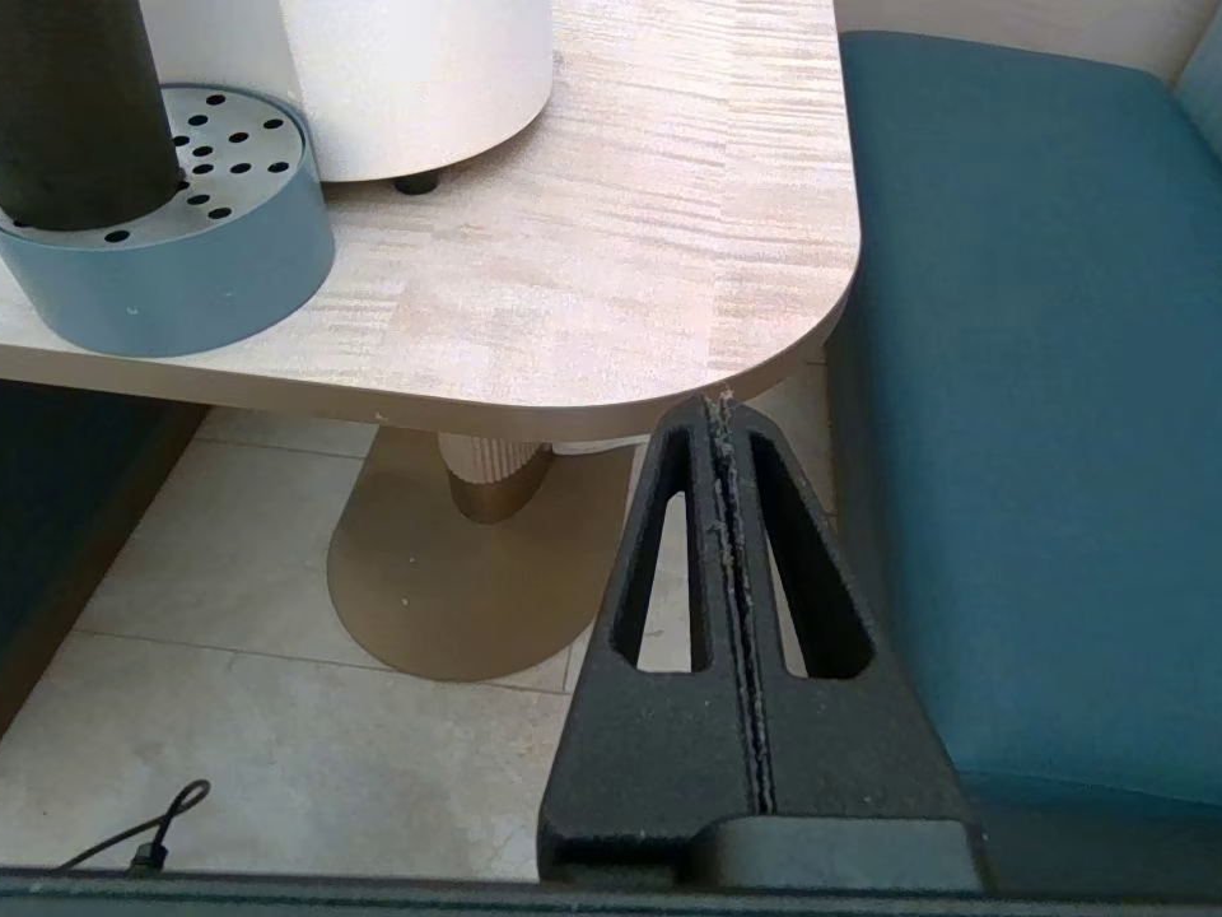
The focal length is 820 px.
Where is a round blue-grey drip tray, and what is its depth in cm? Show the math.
Pixel: (167, 284)
Edges: (25, 291), (314, 165)
Size in the image = sqrt((314 - 25)^2 + (291 - 165)^2) = 315 px
Real size ≈ 10.9 cm
Depth = focal length * real size / size in the image = 820 * 10.9 / 315 = 28.4 cm
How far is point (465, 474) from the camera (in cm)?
102.3
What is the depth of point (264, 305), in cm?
30.9
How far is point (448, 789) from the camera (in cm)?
84.9
